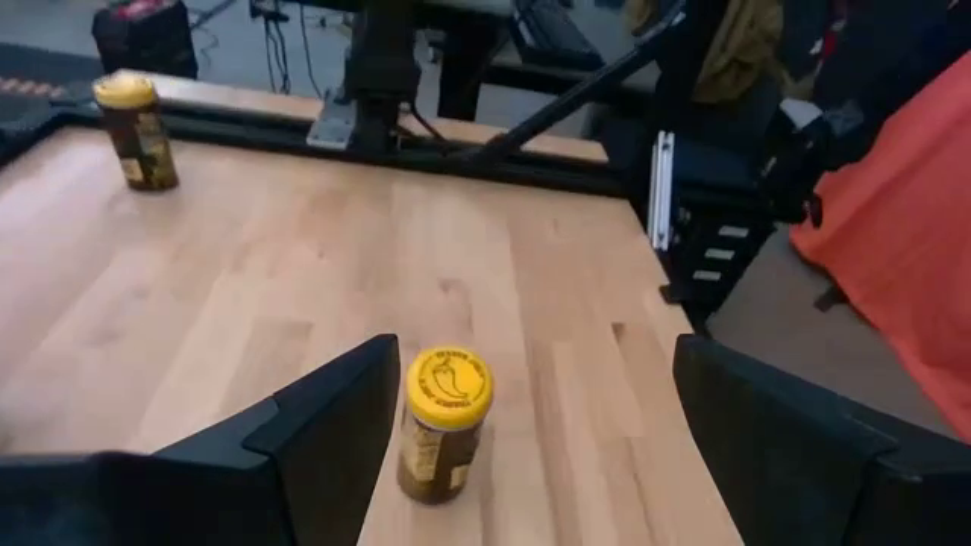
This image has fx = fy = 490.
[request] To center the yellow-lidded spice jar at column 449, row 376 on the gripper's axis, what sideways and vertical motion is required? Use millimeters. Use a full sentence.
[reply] In gripper coordinates, pointing the fingers straight at the yellow-lidded spice jar at column 449, row 376 calls for a shift of 33 mm left and 90 mm down.
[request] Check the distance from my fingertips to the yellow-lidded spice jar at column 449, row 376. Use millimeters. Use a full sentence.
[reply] The yellow-lidded spice jar at column 449, row 376 is located 171 mm from the end effector's fingertips.
